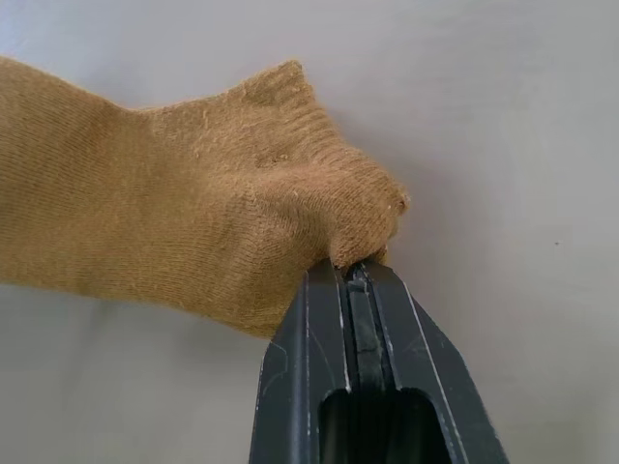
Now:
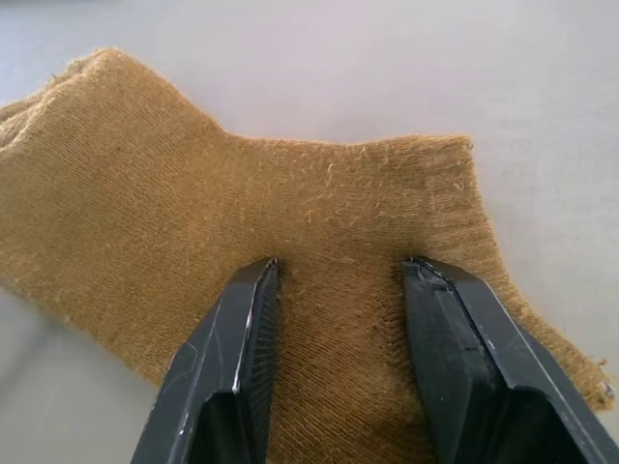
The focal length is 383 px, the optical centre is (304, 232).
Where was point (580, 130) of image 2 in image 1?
[485, 27]
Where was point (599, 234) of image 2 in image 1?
[473, 114]
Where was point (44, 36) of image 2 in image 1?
out of view
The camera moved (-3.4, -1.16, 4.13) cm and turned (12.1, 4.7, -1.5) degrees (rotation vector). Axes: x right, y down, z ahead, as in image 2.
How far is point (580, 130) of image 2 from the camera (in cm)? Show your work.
Same point in image 1: (485, 27)
Lens distortion: small
With the camera's turn undone = (485, 27) rotated by (-12.1, -4.7, 1.5) degrees = (439, 130)
Shift in x = 439 − 580 = -141 px
Pixels from centre = 439 − 304 = 135 px
Depth = (focal length × move right − pixels from centre × move ahead) ÷ shift = (383 × (-3.4) − 135 × 4.13) ÷ (-141) = (-1302.2 − 557.55) ÷ (-141) = -1859.75 ÷ (-141) = 13.2 cm
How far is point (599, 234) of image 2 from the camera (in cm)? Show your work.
Same point in image 1: (473, 114)
Lens distortion: small
With the camera's turn undone = (473, 114) rotated by (-12.1, -4.7, 1.5) degrees = (433, 204)
Shift in x = 433 − 599 = -166 px
Pixels from centre = 433 − 304 = 129 px
Depth = (focal length × move right − pixels from centre × move ahead) ÷ shift = (383 × (-3.4) − 129 × 4.13) ÷ (-166) = (-1302.2 − 532.77) ÷ (-166) = -1834.97 ÷ (-166) = 11.1 cm
